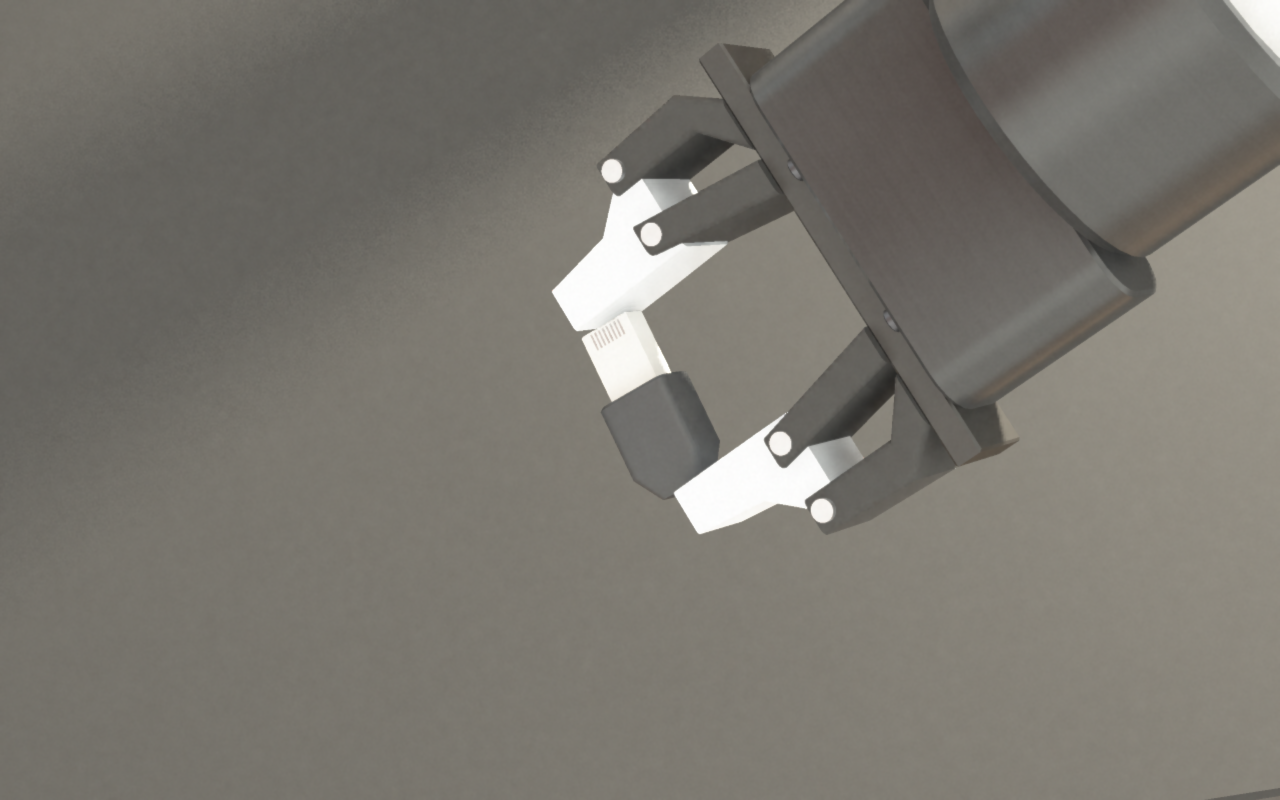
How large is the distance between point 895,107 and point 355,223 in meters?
0.28

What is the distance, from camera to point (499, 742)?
0.62 meters

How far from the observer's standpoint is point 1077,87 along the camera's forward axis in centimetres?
37.7

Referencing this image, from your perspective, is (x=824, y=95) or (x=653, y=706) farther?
(x=653, y=706)

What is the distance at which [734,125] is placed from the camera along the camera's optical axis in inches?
16.88

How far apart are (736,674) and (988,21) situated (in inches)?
10.89

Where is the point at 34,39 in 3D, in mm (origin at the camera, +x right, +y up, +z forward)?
(-181, 108, 675)

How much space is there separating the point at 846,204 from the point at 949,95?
0.03 meters

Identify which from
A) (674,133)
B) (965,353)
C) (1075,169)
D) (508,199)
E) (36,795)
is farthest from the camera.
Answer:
(508,199)

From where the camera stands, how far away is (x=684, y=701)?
61.9cm

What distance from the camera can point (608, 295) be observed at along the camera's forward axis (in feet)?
1.47

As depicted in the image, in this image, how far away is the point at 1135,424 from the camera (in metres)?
0.64

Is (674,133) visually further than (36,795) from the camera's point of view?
No

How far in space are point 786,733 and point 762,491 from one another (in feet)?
0.65

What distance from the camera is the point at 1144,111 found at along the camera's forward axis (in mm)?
375

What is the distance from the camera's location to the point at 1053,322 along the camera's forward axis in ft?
1.32

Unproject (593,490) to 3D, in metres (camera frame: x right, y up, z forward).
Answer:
(-0.013, -0.025, 0.636)

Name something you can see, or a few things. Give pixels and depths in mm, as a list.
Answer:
- plug (651,407): 449 mm
